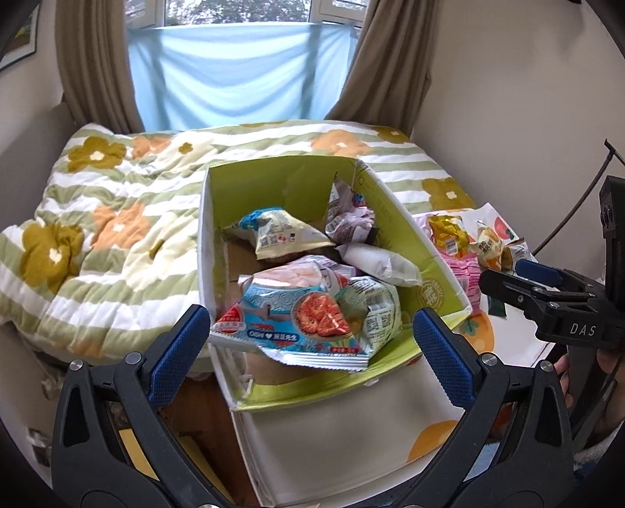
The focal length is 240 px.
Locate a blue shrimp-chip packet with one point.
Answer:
(297, 316)

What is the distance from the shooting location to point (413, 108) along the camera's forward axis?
51.49 inches

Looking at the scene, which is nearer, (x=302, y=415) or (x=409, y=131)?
(x=302, y=415)

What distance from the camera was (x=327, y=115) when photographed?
134.8cm

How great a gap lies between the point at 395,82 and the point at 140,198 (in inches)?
60.17

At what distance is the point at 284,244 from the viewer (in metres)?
0.309

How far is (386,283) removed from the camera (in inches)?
10.36

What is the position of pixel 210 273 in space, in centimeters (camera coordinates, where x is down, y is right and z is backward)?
(3.4, -10.7, -23.5)

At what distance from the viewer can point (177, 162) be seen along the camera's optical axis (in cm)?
85.2

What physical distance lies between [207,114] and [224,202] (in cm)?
112.4

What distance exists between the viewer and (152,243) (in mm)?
594

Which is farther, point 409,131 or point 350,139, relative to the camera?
point 409,131

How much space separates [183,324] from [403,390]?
295 mm

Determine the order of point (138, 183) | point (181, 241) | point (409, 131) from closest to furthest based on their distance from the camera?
1. point (181, 241)
2. point (138, 183)
3. point (409, 131)

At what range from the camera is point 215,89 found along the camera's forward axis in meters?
1.048

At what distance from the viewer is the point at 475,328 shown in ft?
1.080

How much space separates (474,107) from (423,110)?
16.61 inches

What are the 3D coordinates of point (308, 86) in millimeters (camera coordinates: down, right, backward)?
(-969, -28, -1290)
